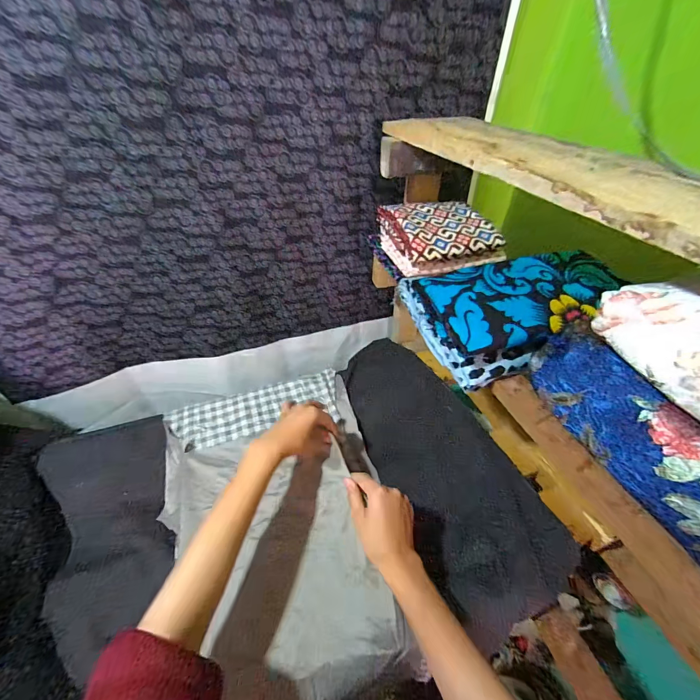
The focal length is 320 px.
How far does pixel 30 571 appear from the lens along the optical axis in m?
0.411

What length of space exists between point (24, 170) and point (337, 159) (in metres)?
0.490

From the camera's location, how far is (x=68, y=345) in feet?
2.159

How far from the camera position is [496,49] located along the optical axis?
560mm

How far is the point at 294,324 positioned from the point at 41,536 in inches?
22.34

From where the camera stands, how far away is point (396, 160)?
0.525m

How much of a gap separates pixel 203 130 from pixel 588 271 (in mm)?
616

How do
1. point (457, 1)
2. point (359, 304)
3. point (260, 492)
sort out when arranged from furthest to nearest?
point (359, 304) → point (457, 1) → point (260, 492)

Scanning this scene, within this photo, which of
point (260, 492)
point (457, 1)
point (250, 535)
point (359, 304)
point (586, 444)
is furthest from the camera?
point (359, 304)

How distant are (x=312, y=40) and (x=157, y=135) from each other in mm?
277

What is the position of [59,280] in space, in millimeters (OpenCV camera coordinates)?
(-535, -129, 591)

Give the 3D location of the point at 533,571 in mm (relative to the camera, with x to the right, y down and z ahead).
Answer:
(243, 294, 426)

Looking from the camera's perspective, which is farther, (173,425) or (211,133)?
(173,425)

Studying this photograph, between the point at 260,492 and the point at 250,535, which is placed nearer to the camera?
the point at 260,492

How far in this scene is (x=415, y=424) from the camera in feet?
2.014

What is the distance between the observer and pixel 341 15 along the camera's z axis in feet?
1.569

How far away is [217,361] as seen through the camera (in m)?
0.850

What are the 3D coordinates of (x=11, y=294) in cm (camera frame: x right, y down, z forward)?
(-59.7, -9.8, 56.6)

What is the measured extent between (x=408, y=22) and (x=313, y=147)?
231 millimetres

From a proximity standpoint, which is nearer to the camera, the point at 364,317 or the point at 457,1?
the point at 457,1

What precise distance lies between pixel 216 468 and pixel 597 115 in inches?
35.06

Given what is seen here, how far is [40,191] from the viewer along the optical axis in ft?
1.658

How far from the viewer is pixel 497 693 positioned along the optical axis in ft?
0.974
